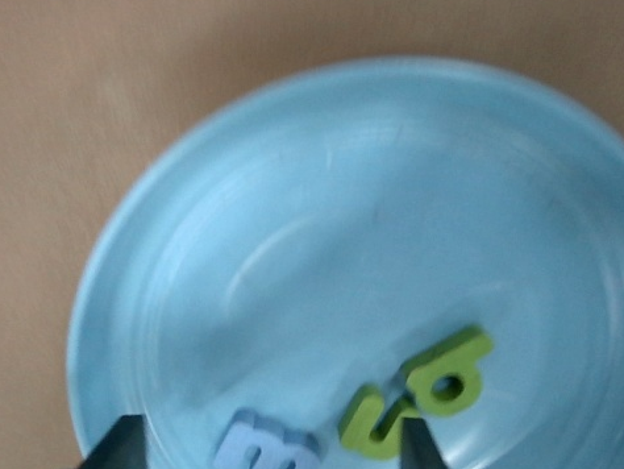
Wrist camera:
pixel of the pale blue letter = (266, 451)
the spot at (581, 389) distance from lens = 0.182 m
blue round plate pixel = (379, 149)
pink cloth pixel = not in frame
the spot at (579, 248) camera distance = 0.167 m
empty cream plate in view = no
